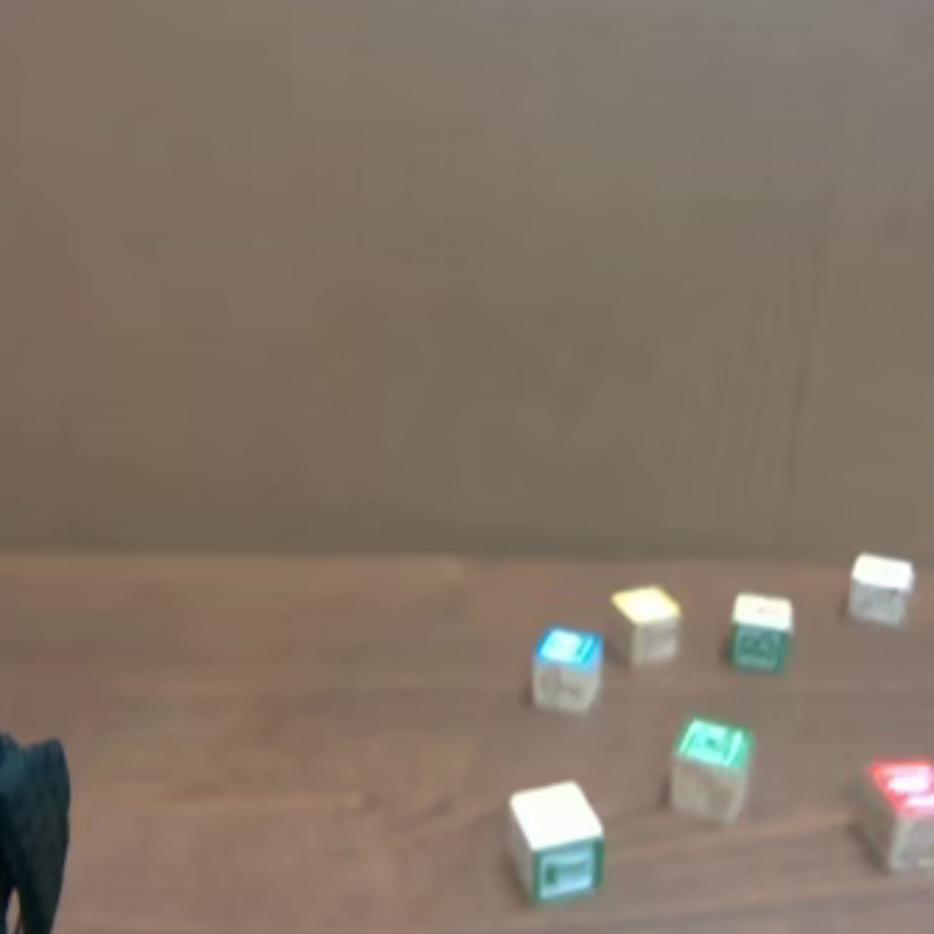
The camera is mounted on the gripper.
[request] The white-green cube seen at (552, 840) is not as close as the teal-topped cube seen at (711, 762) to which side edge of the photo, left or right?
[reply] right
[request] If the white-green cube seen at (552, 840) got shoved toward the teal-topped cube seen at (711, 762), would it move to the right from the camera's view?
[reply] yes
